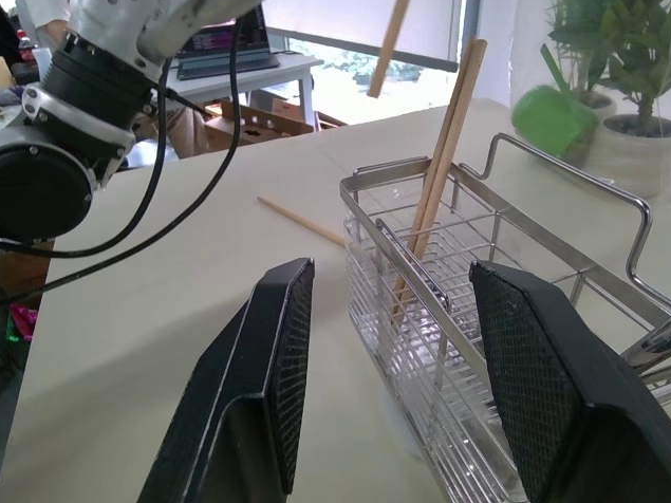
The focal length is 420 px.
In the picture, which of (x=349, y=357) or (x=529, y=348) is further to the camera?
(x=349, y=357)

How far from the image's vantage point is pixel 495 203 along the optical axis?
274 millimetres

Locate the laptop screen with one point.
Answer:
[222,41]

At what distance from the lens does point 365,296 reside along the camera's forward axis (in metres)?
0.32

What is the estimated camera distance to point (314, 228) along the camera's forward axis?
496 millimetres

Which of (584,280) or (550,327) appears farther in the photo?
(584,280)

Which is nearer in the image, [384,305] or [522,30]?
[384,305]

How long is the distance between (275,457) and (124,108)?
260 mm

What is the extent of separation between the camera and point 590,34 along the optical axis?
0.48 meters

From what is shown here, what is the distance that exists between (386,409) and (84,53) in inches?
11.82

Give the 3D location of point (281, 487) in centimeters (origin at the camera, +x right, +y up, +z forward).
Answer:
(-0.9, -4.0, 7.0)

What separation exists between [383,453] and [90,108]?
0.937ft

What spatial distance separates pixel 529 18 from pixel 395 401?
516 mm

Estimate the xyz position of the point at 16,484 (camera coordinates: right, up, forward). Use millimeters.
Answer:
(-214, -156, 276)

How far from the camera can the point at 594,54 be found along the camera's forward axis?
0.48 meters

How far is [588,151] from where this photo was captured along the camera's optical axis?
0.53 m

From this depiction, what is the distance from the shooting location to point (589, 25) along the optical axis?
47.6 centimetres

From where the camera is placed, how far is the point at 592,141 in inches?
20.75
